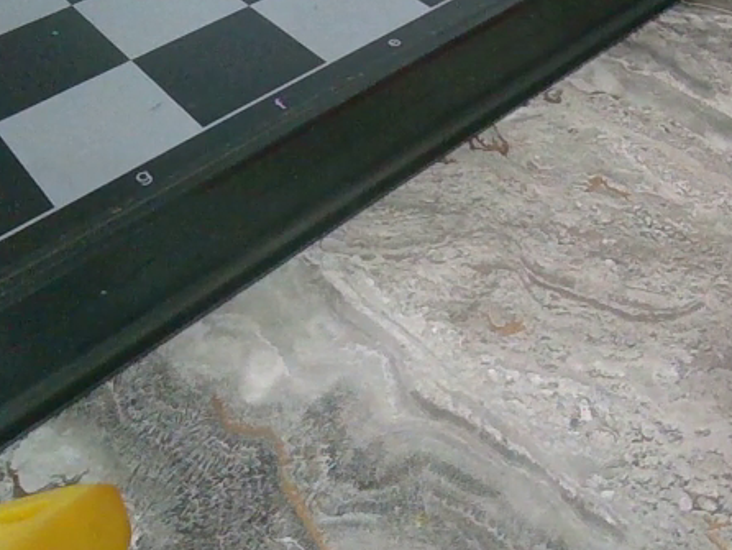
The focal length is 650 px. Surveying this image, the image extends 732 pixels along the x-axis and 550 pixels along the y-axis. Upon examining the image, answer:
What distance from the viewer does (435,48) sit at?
18.7 cm

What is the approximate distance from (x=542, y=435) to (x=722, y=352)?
0.055m

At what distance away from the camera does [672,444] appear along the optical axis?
148 mm

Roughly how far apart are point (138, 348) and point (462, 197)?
0.340ft

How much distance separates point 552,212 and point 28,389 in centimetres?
15.1

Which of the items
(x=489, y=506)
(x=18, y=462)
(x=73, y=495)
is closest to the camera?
(x=73, y=495)

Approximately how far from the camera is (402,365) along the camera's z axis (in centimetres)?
16.9

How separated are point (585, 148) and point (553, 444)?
10.6 cm

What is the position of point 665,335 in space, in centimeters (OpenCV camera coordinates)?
(8.1, 1.6, 16.6)

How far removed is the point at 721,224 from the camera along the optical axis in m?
0.186

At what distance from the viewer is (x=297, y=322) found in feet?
0.593

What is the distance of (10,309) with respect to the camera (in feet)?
0.500

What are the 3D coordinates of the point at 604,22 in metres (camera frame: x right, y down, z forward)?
(0.091, -0.096, 0.236)

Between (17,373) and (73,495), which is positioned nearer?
(73,495)

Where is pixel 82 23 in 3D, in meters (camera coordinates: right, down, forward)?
(-0.085, -0.076, 0.205)

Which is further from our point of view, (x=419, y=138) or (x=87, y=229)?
(x=419, y=138)

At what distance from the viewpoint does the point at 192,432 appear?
16.4 centimetres

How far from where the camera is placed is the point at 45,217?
0.157m

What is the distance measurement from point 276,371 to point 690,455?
0.105m

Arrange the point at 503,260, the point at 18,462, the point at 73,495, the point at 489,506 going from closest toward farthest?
1. the point at 73,495
2. the point at 489,506
3. the point at 18,462
4. the point at 503,260

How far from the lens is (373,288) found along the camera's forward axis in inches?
7.29

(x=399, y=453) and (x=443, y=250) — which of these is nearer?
(x=399, y=453)
